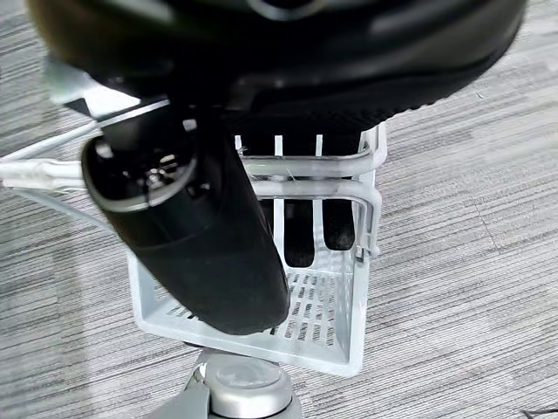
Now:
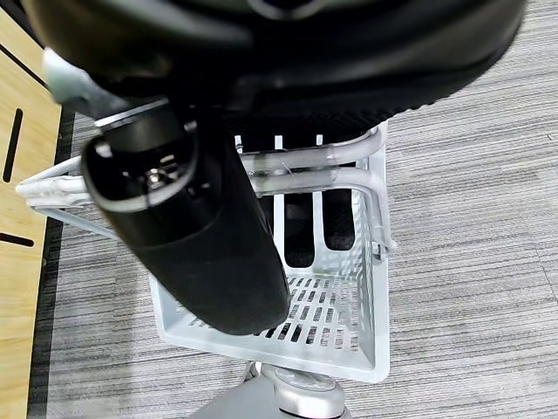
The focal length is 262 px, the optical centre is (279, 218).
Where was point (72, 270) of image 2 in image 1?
[7, 295]
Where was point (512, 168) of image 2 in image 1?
[448, 129]
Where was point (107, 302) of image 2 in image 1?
[52, 324]
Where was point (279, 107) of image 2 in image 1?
on the gripper
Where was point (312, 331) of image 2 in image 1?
hidden
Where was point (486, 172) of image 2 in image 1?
[425, 136]
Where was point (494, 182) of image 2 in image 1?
[433, 145]
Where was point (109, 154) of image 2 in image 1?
on the gripper
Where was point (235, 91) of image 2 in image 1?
on the gripper
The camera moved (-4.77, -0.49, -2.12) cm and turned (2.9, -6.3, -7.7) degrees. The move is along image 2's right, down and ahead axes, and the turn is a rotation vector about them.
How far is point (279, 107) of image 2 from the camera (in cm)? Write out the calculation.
In image 1: it moves with the camera, so can't triangulate
Estimated depth ≈ 5.8 cm
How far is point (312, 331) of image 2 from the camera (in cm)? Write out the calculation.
In image 1: hidden, so can't triangulate
Estimated depth ≈ 30.5 cm
